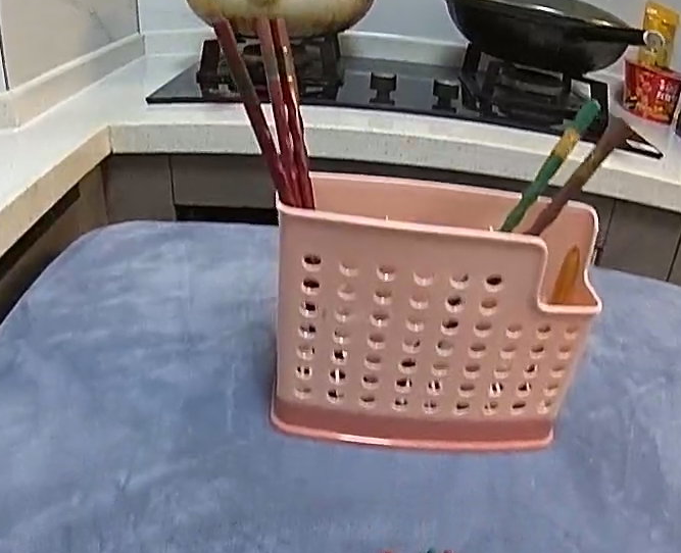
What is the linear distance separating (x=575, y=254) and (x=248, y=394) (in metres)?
0.23

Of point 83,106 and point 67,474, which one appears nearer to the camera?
point 67,474

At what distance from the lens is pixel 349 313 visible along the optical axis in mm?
337

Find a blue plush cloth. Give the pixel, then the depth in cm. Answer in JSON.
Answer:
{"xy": [134, 493], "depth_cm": 31.9}

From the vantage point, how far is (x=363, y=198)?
36.7cm

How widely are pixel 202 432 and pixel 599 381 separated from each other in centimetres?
30.5

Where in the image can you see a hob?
(400, 81)

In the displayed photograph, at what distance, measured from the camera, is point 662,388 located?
1.521 ft

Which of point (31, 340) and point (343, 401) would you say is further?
point (31, 340)

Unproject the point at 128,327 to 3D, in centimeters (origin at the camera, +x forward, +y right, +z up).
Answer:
(46.0, -16.1, -3.6)

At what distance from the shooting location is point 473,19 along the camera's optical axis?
943 millimetres

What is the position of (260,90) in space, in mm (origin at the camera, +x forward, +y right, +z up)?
(940, -113, 291)

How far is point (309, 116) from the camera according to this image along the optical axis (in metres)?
0.81

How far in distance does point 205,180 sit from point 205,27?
0.62 m

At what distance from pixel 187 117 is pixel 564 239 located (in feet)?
1.84

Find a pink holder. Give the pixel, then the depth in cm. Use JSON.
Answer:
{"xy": [427, 329], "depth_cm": 33.7}

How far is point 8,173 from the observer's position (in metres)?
0.61

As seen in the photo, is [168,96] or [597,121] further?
[597,121]

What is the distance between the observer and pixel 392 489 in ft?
1.14

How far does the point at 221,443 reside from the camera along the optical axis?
362mm
